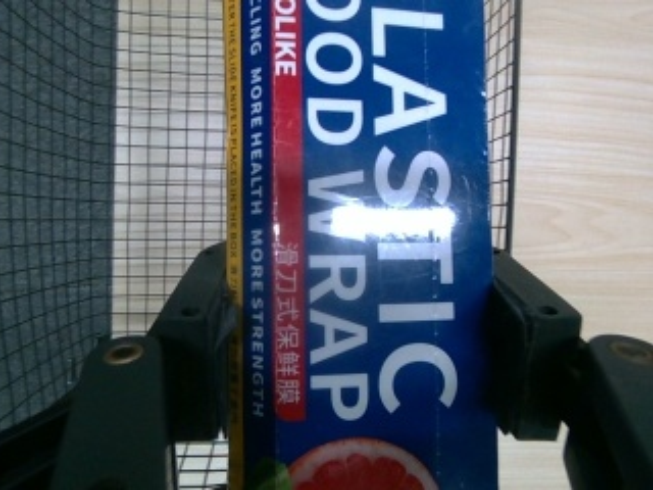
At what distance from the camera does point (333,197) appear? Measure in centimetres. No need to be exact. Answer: About 8 cm
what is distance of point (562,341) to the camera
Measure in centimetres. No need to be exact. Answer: About 7 cm
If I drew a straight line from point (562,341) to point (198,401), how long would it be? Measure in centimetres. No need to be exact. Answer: About 6 cm
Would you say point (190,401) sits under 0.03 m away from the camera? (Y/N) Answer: N
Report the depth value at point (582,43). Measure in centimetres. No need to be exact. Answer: About 37 cm
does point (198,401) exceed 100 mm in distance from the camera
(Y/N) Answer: N
